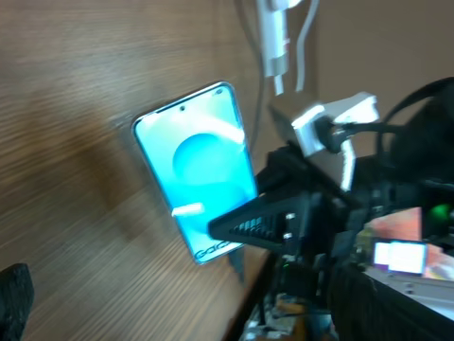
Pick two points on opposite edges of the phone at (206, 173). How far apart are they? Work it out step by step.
Actual size ≈ 6.7 cm
Endpoints: (163, 193), (248, 155)
Size in pixels = sqrt((248 - 163)^2 + (193 - 155)^2) = 93 px
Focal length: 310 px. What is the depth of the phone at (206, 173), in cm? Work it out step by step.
Distance from the camera = focal length * actual size / size in pixels = 310 * 6.7 / 93 = 22.3 cm
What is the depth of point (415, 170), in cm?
23.1
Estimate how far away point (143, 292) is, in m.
0.277
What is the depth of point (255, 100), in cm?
47.9
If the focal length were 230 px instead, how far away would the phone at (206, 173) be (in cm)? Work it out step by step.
Distance from the camera = focal length * actual size / size in pixels = 230 * 6.7 / 93 = 16.6 cm
